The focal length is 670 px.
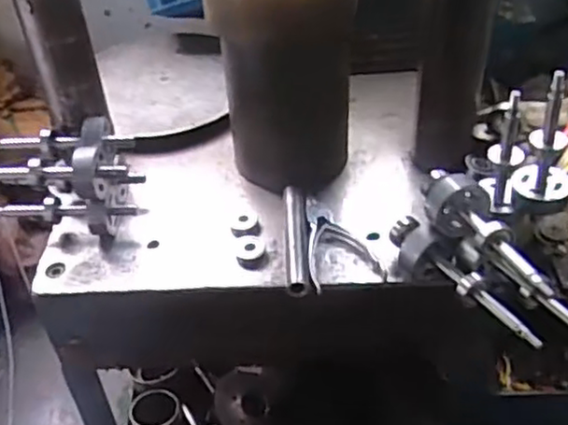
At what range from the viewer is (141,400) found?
95.9 cm

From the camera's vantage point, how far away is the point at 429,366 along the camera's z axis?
0.755 m

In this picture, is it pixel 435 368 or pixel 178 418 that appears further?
pixel 178 418

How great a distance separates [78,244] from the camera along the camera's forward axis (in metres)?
0.714

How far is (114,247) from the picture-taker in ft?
2.292

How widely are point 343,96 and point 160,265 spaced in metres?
0.270

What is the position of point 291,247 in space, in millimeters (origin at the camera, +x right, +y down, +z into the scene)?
(6, 34, 661)

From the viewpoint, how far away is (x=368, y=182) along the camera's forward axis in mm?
762

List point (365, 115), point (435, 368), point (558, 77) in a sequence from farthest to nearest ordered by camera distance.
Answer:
point (365, 115) → point (435, 368) → point (558, 77)

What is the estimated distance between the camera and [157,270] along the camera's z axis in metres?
0.674

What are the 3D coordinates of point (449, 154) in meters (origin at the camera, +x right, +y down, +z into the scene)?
(0.180, -0.063, 0.752)

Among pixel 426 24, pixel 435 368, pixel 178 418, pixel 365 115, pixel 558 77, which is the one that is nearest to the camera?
pixel 558 77

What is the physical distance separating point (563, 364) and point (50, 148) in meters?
0.622

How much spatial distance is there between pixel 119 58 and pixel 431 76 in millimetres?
480

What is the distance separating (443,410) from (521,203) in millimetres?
246

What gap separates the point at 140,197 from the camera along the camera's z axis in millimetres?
756

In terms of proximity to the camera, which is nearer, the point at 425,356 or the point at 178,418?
the point at 425,356

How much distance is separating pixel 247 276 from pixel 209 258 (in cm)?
4.8

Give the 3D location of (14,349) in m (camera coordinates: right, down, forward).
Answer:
(-0.476, 0.243, 1.153)

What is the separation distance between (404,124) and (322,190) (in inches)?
5.85

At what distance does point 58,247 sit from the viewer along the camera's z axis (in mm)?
711

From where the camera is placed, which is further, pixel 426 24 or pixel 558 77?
pixel 426 24

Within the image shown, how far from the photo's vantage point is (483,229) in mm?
563
